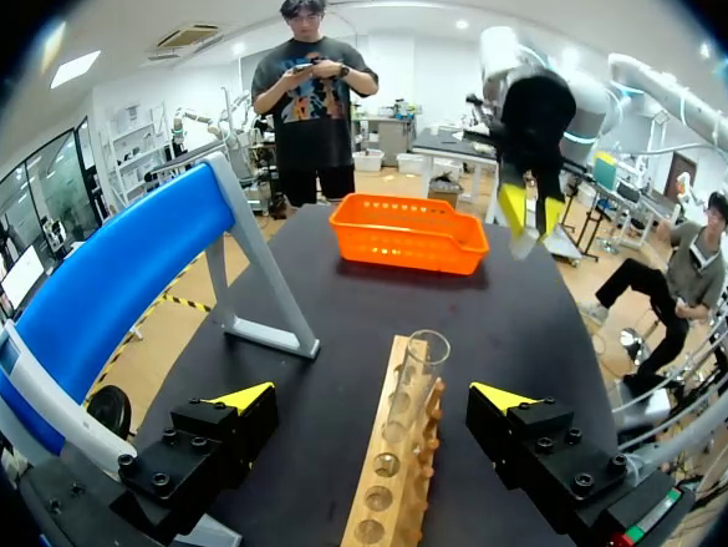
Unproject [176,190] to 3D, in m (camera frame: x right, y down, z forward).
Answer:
(-0.155, -0.072, 0.171)

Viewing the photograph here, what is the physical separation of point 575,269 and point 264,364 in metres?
2.46

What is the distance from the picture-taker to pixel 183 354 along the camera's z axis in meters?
0.34

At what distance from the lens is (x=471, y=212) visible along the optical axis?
8.511ft

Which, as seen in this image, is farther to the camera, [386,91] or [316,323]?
[386,91]

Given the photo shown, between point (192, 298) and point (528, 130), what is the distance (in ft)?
6.43

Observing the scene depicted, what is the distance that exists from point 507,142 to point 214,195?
0.904 ft

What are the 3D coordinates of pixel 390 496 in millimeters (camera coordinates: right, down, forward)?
(19, 167, 146)

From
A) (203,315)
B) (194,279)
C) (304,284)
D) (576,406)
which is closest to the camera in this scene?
(576,406)

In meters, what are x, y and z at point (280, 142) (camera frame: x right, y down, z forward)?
(-0.344, -0.544, 0.961)

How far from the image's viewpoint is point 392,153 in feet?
11.83

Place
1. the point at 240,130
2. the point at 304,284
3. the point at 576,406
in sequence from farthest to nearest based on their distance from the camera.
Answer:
1. the point at 240,130
2. the point at 304,284
3. the point at 576,406

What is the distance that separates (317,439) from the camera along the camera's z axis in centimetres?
25.8

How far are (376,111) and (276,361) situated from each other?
508.0 centimetres

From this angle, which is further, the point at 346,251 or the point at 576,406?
the point at 346,251

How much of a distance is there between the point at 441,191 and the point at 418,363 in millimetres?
2322

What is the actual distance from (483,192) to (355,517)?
11.941 feet

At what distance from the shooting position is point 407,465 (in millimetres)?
167

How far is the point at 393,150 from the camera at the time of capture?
356.3 cm

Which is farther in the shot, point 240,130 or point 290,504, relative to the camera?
point 240,130

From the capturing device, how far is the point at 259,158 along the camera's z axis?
2.71 metres

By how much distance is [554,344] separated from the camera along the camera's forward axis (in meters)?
0.35

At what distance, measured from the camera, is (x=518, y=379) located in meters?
0.31
